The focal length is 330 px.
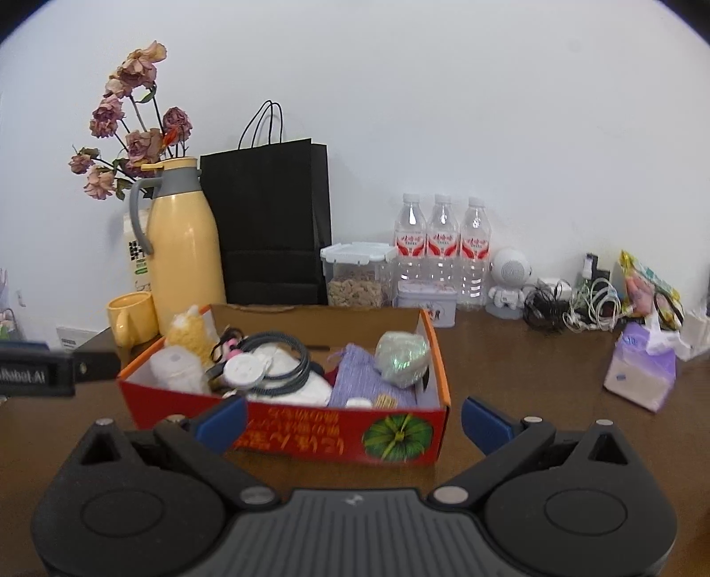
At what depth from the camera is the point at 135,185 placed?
15.82 inches

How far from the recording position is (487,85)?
0.505m

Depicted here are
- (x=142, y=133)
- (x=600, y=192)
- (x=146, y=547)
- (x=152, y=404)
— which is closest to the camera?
(x=146, y=547)

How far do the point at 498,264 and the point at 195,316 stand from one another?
52.9 centimetres

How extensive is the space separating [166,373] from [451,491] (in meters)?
0.303

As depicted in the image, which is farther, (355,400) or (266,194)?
(266,194)

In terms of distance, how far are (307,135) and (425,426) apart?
2.005 feet

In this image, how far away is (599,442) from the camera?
69 millimetres

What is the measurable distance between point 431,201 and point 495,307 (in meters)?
0.251

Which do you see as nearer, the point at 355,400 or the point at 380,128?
the point at 355,400

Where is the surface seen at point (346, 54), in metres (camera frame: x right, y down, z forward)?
(-0.019, -0.555, 0.524)

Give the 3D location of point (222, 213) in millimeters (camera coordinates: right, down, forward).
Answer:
(-265, -213, 594)

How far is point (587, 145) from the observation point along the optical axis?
1.655 feet

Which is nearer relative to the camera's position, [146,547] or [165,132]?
[146,547]

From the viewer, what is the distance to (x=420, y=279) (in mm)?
624

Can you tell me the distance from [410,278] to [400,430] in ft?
1.354

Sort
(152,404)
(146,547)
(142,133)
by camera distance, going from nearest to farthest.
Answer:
(146,547) → (152,404) → (142,133)

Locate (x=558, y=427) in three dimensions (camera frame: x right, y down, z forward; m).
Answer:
(0.229, 0.120, 0.308)

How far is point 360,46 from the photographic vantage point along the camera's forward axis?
0.512 meters

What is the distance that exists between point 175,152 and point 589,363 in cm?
82.9

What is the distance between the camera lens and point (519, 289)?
2.001ft

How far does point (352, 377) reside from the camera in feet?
1.125

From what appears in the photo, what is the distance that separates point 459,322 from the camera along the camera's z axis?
593 millimetres
